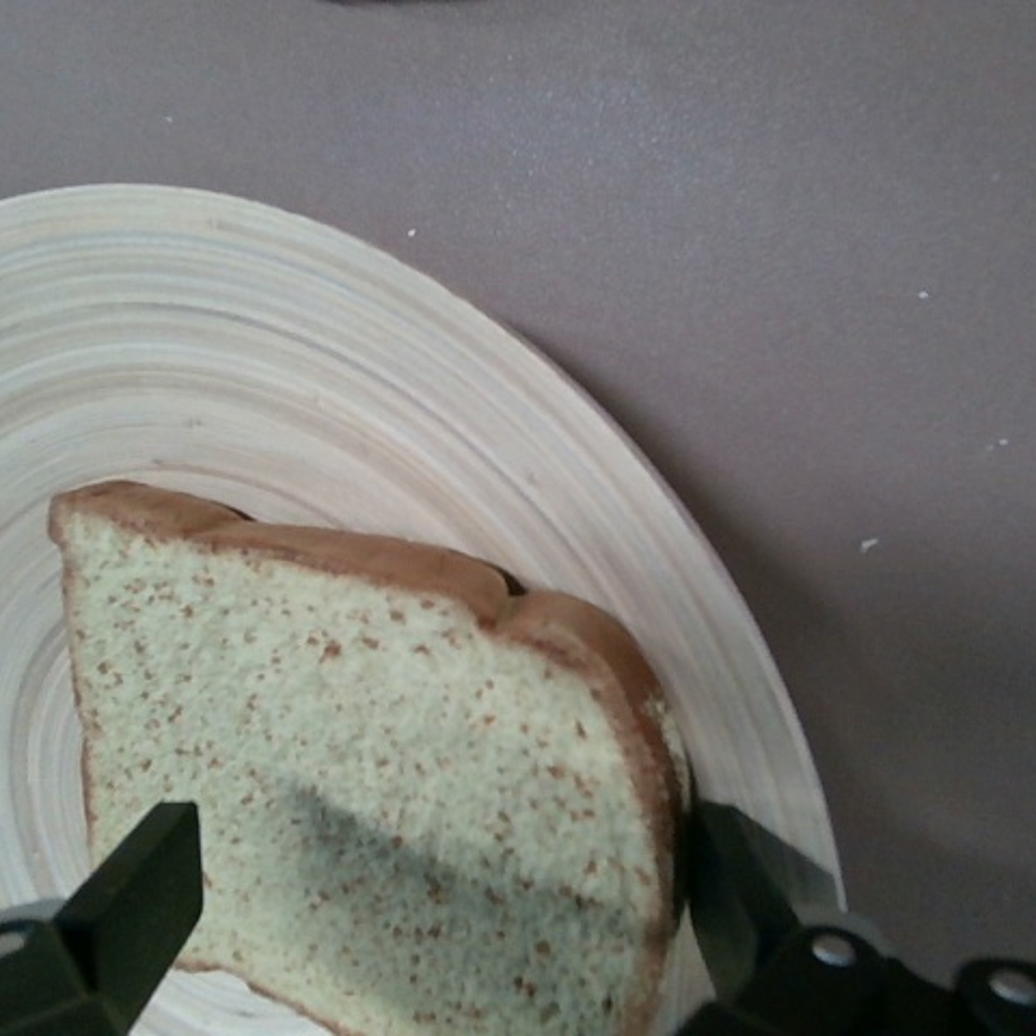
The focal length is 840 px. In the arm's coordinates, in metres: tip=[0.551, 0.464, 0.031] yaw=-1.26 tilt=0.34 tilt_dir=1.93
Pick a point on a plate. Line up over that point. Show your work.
Plate: pixel (244, 367)
Going straight down, the gripper lands at: (454, 825)
Error right in the image ≈ -0.042 m
Error up in the image ≈ 0.090 m
Image right, in the arm's axes = (cos(yaw), sin(yaw)) = (cos(-1.26), sin(-1.26)) = (0.306, -0.952)
Image up, in the arm's axes = (-sin(yaw), cos(yaw)) = (0.952, 0.306)
Move = error right * image right + error up * image up = -0.042 * (0.306, -0.952) + 0.090 * (0.952, 0.306) = (0.073, 0.068) m
Goal = tip + move = (0.551, 0.464) + (0.073, 0.068) = (0.624, 0.532) m
Distance to move = sqrt(0.073^2 + 0.068^2) = 0.100 m
Lined up already (within 0.02 m)? 0.100 >= 0.02, so no
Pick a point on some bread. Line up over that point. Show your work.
Bread: pixel (374, 732)
Going straight down, the gripper lands at: (454, 825)
Error right in the image ≈ -0.012 m
Error up in the image ≈ 0.022 m
Image right, in the arm's axes = (cos(yaw), sin(yaw)) = (cos(-1.26), sin(-1.26)) = (0.306, -0.952)
Image up, in the arm's axes = (-sin(yaw), cos(yaw)) = (0.952, 0.306)
Move = error right * image right + error up * image up = -0.012 * (0.306, -0.952) + 0.022 * (0.952, 0.306) = (0.017, 0.018) m
Goal = tip + move = (0.551, 0.464) + (0.017, 0.018) = (0.568, 0.482) m
Distance to move = sqrt(0.017^2 + 0.018^2) = 0.025 m
Lined up already (within 0.02 m)? 0.025 >= 0.02, so no
